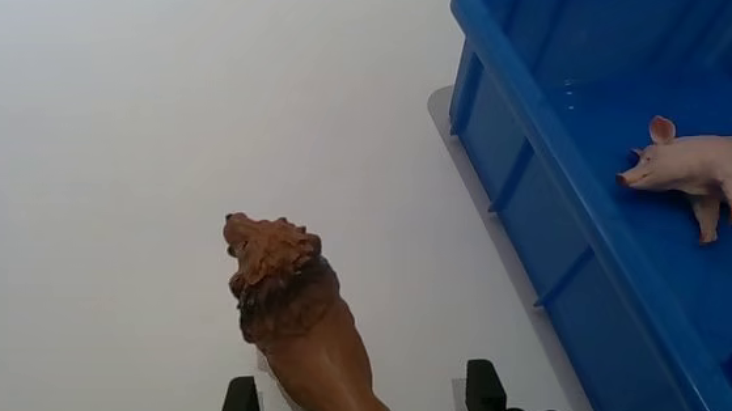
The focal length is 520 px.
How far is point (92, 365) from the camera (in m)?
0.19
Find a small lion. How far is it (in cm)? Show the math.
Location: (297, 318)
Endpoints: (273, 369), (357, 334)
Apparent size = sqrt((357 - 273)**2 + (369 - 334)**2) = 91 px
True size ~ 2.6 cm
Depth = focal length * true size / apparent size = 520 * 2.6 / 91 = 14.9 cm
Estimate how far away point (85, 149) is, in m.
0.24
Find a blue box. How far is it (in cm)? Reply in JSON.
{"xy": [592, 43], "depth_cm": 23.9}
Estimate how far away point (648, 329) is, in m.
0.13
